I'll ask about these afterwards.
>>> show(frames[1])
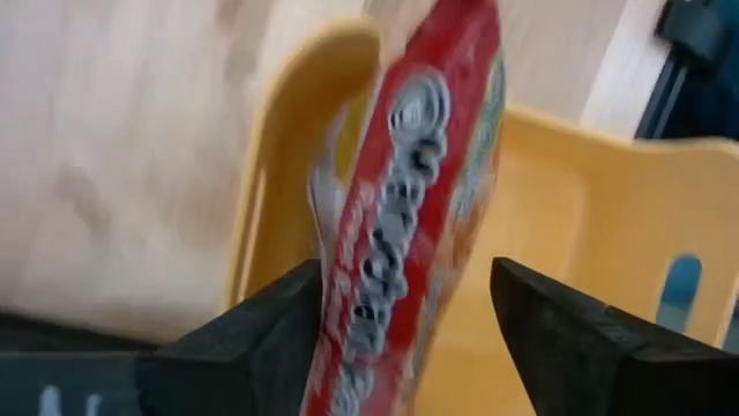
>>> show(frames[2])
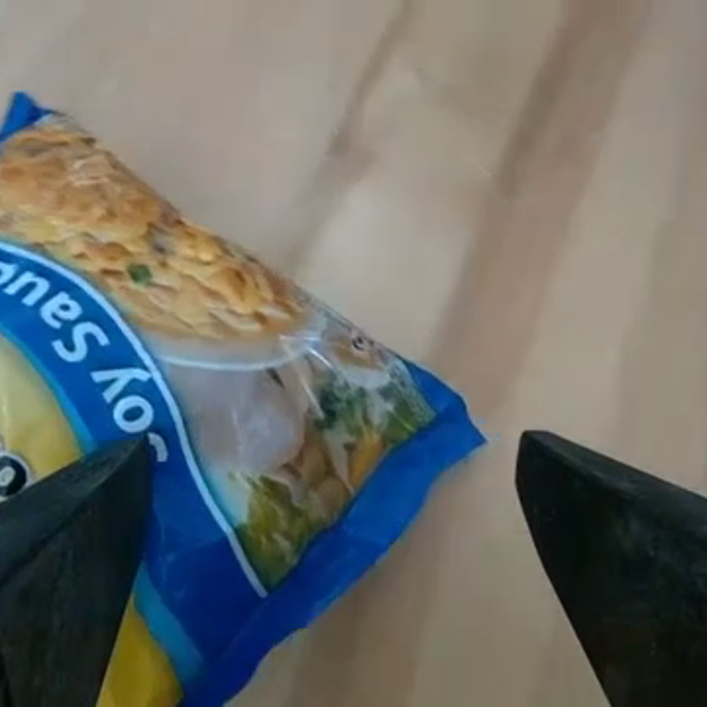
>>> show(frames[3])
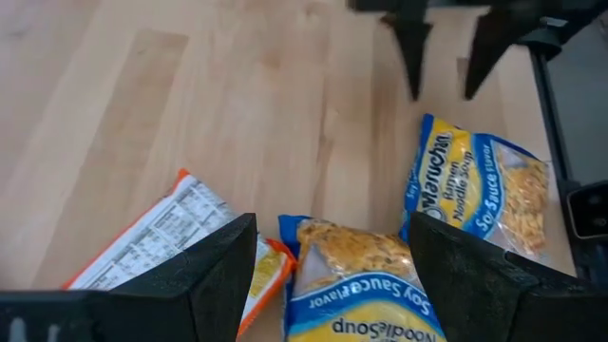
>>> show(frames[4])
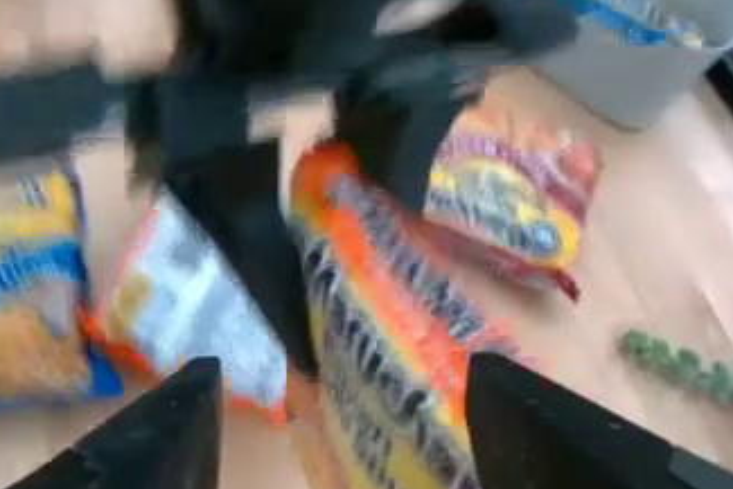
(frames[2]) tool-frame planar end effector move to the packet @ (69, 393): Left: 46 mm, then up: 13 mm.
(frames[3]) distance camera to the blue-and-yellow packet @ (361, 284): 188 mm.
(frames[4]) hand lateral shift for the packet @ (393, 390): Right: 15 mm.
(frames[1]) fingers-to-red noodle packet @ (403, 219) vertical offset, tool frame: Up: 28 mm.
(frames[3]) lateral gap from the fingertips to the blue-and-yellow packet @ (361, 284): Right: 23 mm.
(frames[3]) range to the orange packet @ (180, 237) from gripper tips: 131 mm.
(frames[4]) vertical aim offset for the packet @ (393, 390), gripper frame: Down: 25 mm.
